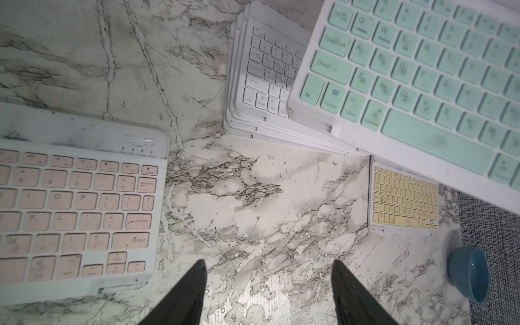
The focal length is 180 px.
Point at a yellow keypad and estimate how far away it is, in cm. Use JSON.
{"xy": [405, 197], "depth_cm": 38.4}
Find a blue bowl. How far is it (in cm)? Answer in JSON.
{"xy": [468, 267], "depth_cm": 39.9}
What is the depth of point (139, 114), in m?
0.187
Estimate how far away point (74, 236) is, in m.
0.157
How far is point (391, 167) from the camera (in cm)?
37.2
